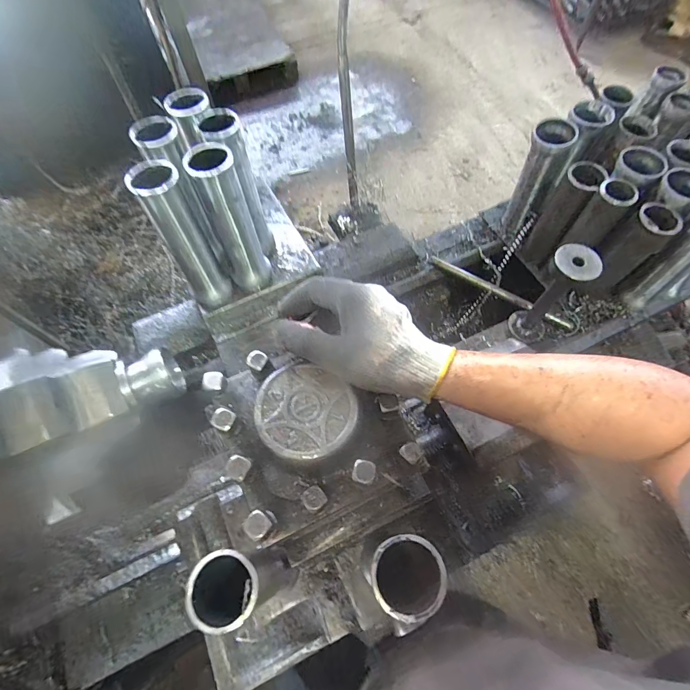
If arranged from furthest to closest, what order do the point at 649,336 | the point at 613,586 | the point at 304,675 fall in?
the point at 613,586 > the point at 649,336 > the point at 304,675

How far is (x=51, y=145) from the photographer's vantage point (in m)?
1.894

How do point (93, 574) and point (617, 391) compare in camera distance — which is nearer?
point (617, 391)

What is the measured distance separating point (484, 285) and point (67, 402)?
57.9cm

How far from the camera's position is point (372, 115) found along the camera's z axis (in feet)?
7.079

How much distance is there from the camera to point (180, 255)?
46.8 cm

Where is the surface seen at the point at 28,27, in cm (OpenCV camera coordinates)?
(-138.8, -139.2, 166.0)

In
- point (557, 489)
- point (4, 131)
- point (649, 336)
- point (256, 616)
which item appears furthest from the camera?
point (4, 131)

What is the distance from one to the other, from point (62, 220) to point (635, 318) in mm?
2106

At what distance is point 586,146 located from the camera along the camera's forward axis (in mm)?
564

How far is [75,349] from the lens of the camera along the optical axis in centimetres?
134.1

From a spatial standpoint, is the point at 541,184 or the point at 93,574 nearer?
the point at 93,574

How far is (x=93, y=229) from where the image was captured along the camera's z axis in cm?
169.1

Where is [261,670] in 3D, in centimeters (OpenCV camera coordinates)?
(-8.9, 34.5, 40.2)

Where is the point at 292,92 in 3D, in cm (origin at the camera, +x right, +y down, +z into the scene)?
(-31.7, -152.1, 228.0)

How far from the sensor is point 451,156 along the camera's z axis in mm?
1942

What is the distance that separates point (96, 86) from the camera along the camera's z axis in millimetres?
1850

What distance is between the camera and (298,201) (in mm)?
1876

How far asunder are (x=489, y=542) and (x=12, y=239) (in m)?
1.488

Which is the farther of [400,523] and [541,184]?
[541,184]

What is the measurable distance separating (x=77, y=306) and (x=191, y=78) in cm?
116.0

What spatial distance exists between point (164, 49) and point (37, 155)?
0.876 meters

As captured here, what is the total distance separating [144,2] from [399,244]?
1731mm
